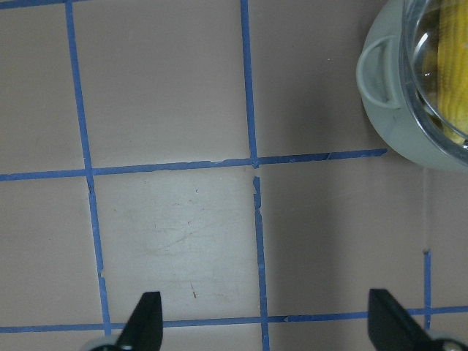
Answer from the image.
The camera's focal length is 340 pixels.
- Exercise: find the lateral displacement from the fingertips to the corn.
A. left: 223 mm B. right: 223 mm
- B
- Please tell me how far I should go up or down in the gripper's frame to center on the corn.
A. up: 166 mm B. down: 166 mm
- A
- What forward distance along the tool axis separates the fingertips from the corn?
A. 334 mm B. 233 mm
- B
